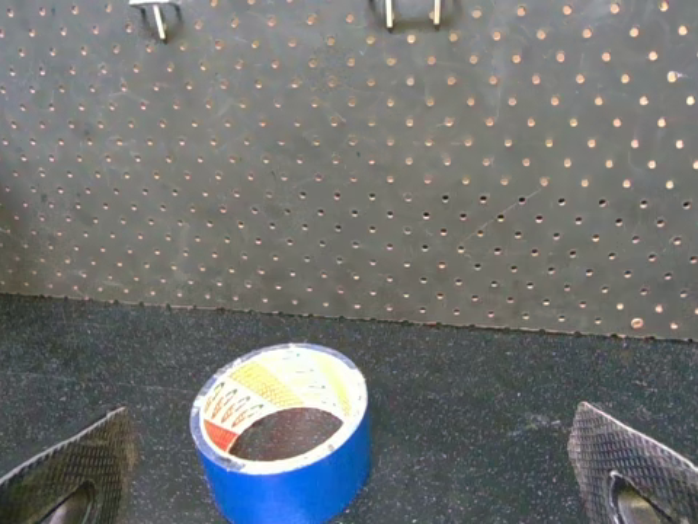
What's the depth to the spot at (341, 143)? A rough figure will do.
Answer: 13 inches
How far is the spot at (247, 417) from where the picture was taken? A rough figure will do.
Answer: 11 inches
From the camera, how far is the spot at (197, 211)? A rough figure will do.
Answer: 15 inches
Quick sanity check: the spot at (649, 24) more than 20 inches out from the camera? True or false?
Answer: false
